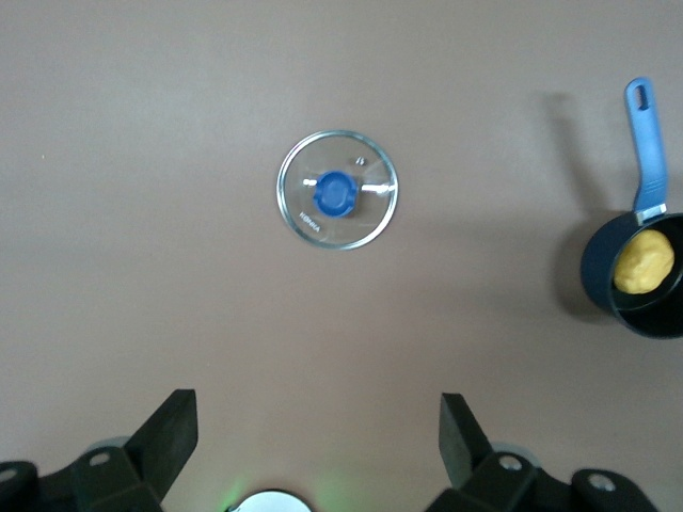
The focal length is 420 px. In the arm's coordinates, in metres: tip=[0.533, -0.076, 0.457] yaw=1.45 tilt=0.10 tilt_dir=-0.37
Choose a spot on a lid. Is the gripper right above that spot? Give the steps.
Lid: pixel (337, 184)
Going straight down, the gripper lands at: (345, 246)
Offset right in the image ≈ -0.007 m
Offset up in the image ≈ 0.092 m
Image right, in the arm's axes = (cos(yaw), sin(yaw)) = (cos(1.45), sin(1.45)) = (0.121, 0.993)
Image up, in the arm's axes = (-sin(yaw), cos(yaw)) = (-0.993, 0.121)
Move = offset right · image right + offset up · image up = -0.007 · (0.121, 0.993) + 0.092 · (-0.993, 0.121) = (-0.092, 0.004) m
Goal = tip + move = (0.533, -0.076) + (-0.092, 0.004) = (0.441, -0.072) m
Distance to move = √((-0.092)² + 0.004²) = 0.092 m
Lined up (within 0.02 m)? 0.092 ≥ 0.02, so no
